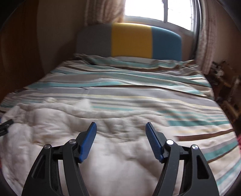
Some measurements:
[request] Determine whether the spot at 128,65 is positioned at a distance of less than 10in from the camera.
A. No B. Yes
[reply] A. No
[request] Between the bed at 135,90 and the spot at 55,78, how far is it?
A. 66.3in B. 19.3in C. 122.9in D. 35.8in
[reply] B. 19.3in
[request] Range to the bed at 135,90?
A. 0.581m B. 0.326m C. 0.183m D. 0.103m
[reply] B. 0.326m
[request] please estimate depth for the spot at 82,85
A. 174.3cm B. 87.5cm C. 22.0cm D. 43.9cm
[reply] D. 43.9cm
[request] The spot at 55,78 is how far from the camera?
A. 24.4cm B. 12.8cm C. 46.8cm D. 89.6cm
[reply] C. 46.8cm
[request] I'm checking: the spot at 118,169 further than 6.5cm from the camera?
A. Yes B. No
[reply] A. Yes
